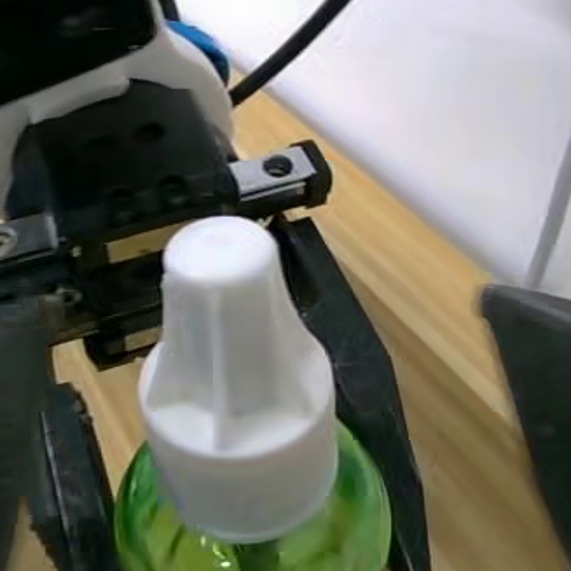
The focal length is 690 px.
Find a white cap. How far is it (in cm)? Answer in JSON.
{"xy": [238, 379], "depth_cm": 8.3}
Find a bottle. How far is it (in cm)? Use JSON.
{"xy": [254, 519], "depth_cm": 9.2}
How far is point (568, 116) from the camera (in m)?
0.28
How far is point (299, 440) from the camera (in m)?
0.09
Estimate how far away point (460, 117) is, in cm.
34.7
